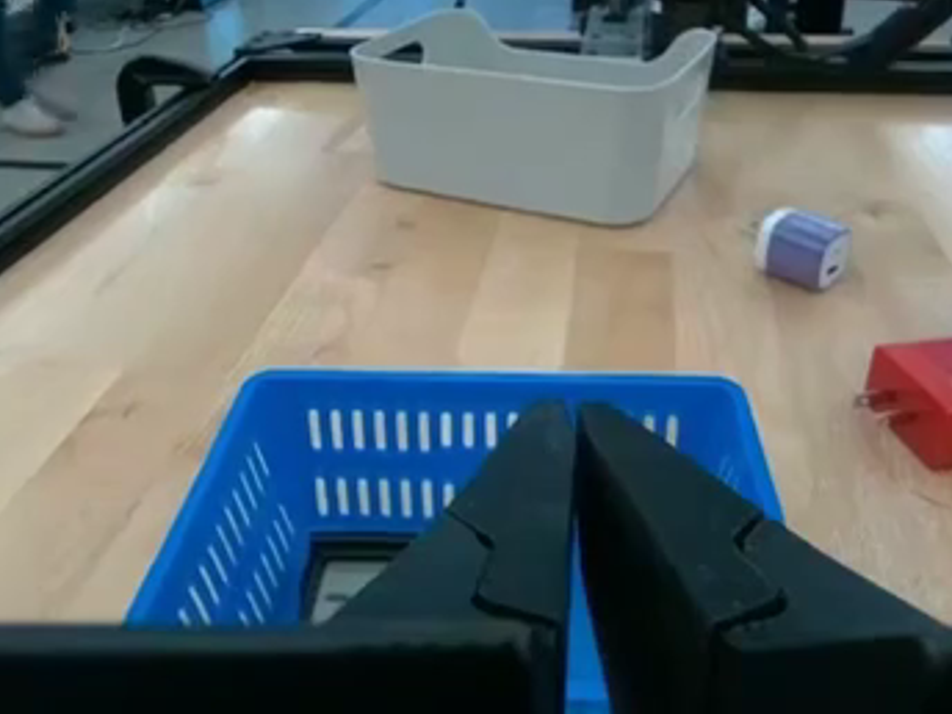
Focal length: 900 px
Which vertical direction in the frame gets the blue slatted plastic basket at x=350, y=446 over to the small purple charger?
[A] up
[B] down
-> A
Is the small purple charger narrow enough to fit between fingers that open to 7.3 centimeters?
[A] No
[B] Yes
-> B
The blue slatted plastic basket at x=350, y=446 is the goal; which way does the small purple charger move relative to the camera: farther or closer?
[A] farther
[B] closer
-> B
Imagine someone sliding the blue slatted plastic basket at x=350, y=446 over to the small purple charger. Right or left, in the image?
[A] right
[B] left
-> A
